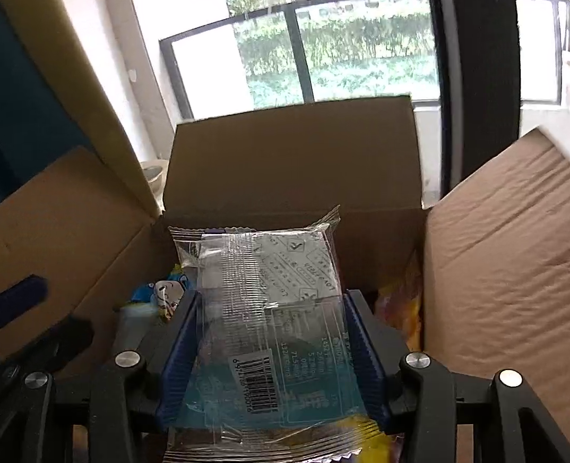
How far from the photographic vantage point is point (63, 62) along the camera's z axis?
216 mm

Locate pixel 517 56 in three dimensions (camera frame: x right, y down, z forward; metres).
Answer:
(0.204, -0.146, 0.198)

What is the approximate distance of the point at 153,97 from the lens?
5.500ft

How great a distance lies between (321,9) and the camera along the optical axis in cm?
134.5

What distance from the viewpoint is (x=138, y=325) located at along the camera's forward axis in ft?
0.83

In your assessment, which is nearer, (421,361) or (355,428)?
(421,361)

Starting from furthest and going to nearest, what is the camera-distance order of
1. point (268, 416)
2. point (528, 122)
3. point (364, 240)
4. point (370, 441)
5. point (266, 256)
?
point (528, 122)
point (364, 240)
point (370, 441)
point (266, 256)
point (268, 416)

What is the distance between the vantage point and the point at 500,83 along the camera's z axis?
0.713 feet

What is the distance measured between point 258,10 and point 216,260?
5.668ft

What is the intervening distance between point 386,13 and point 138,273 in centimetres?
162.4

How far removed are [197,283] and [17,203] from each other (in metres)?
0.22

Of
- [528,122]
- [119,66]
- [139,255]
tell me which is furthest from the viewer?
[119,66]

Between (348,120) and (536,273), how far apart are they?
0.712 feet

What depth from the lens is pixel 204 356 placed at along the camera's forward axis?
0.10 metres

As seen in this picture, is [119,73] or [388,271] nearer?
[388,271]

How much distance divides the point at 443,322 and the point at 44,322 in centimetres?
28.9

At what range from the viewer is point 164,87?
1.68m

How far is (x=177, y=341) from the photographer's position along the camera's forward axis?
8.5 centimetres

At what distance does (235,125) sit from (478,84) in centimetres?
24.5

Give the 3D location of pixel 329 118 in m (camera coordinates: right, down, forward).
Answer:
(0.043, -0.107, 0.297)

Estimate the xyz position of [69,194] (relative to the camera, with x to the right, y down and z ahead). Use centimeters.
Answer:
(-20.4, -3.3, 26.0)

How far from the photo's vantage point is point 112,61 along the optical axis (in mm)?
1478

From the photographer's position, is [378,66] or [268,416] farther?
[378,66]
